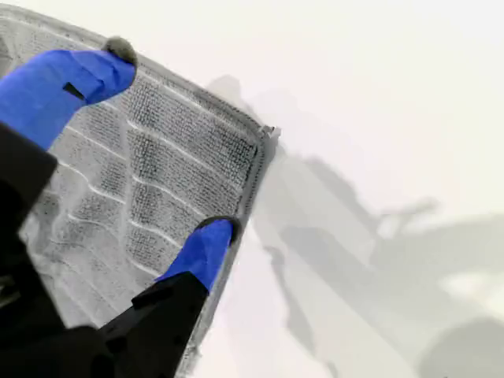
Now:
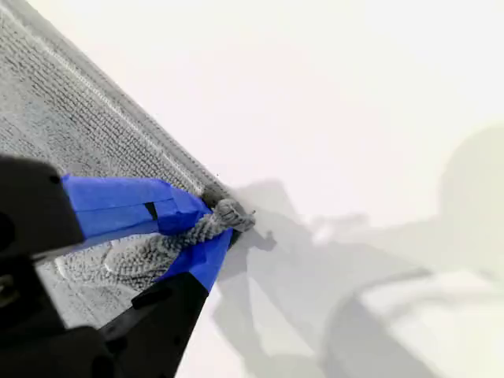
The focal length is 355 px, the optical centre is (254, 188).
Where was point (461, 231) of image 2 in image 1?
out of view
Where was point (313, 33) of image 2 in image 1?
out of view
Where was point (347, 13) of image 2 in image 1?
out of view
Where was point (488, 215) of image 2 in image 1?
out of view
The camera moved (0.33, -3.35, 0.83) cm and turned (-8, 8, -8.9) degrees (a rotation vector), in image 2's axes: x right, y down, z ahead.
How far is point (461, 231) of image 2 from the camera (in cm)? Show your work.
In image 1: out of view, so can't triangulate
Depth ≈ 11.1 cm
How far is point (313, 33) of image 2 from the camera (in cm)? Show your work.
In image 1: out of view, so can't triangulate
Depth ≈ 10.8 cm
